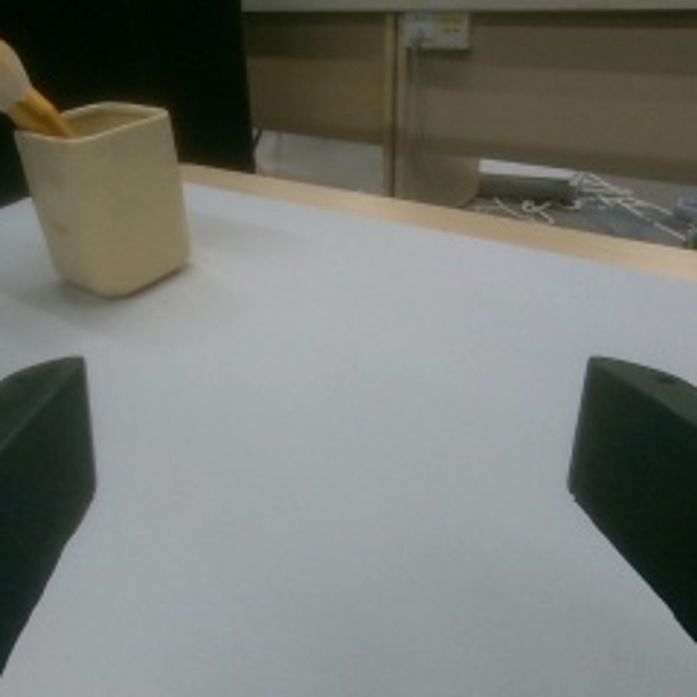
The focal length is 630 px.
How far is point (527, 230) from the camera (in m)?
0.50
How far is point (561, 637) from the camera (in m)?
0.21
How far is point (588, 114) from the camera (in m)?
1.43
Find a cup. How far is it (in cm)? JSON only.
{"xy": [103, 178], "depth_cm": 37.6}
